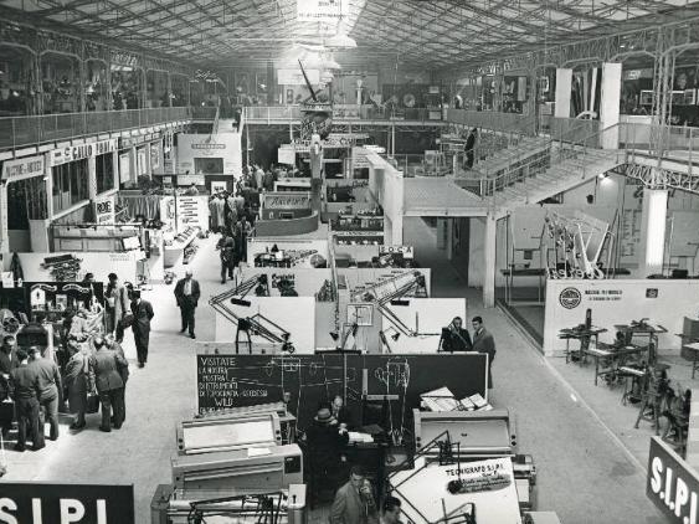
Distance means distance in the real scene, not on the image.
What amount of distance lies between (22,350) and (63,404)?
1519 mm

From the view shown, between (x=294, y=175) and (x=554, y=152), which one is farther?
(x=294, y=175)

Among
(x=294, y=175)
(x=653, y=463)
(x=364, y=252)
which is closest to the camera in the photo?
(x=653, y=463)

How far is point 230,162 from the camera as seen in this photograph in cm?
3971

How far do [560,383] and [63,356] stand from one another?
345 inches

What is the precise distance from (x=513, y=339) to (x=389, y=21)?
88.4 ft

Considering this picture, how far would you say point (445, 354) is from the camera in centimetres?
1171

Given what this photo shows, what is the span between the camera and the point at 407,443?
10.9 metres

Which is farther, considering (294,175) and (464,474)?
(294,175)

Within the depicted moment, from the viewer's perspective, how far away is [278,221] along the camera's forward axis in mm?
22476

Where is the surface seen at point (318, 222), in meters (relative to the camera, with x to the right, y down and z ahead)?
(-0.89, -1.13, 24.39)

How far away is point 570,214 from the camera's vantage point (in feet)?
72.2

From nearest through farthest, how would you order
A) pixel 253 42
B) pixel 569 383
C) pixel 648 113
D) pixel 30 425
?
pixel 30 425
pixel 569 383
pixel 648 113
pixel 253 42

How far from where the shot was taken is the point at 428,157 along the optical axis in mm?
43766

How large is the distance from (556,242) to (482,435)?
37.0 feet

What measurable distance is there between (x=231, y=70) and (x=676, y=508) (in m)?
60.5

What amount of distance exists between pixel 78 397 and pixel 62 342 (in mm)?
1705

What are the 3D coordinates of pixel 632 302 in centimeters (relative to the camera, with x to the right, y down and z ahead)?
(558, 79, 1665)

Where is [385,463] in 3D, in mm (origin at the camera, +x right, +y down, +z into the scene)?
(433, 2424, 10170)

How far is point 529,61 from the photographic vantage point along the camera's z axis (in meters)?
39.1

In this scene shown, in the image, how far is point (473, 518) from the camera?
298 inches

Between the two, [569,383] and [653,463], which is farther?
[569,383]

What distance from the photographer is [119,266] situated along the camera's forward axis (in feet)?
61.7
